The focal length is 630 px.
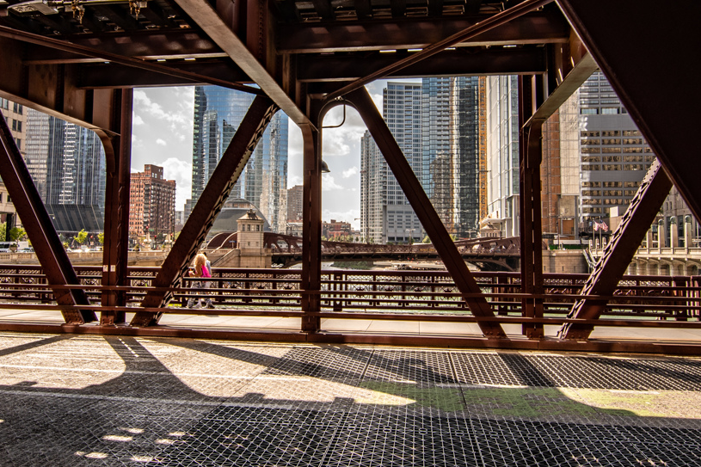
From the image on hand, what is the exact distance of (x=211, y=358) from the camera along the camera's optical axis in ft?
31.1

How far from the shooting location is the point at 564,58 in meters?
9.71

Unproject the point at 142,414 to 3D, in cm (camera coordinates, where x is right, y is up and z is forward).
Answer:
(-211, -181, 637)

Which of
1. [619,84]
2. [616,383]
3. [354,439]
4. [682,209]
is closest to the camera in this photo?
[619,84]

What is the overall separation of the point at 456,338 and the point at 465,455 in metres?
5.35

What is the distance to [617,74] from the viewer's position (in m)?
1.51

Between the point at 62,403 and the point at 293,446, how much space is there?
9.40 feet

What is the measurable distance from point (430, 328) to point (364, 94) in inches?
201

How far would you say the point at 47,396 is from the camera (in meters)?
7.00

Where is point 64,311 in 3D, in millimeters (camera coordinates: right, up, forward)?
(-5602, -1516, 12132)

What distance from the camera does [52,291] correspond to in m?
12.0

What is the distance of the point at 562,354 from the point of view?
1030 centimetres

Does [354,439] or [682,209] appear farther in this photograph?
[682,209]

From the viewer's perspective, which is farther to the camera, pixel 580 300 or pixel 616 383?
pixel 580 300

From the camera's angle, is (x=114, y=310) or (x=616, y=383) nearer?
(x=616, y=383)

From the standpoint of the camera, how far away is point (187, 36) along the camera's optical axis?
970 centimetres

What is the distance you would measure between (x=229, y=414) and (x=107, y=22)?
6.78m

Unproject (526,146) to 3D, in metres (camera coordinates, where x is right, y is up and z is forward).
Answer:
(3.10, 1.56, 11.14)

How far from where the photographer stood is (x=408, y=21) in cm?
957

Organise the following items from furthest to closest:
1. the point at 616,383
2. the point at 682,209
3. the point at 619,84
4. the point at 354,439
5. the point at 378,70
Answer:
the point at 682,209 → the point at 378,70 → the point at 616,383 → the point at 354,439 → the point at 619,84

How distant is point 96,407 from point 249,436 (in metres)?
1.95

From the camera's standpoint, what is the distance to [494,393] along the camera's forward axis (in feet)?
24.7

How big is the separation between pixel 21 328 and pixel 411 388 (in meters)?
7.91
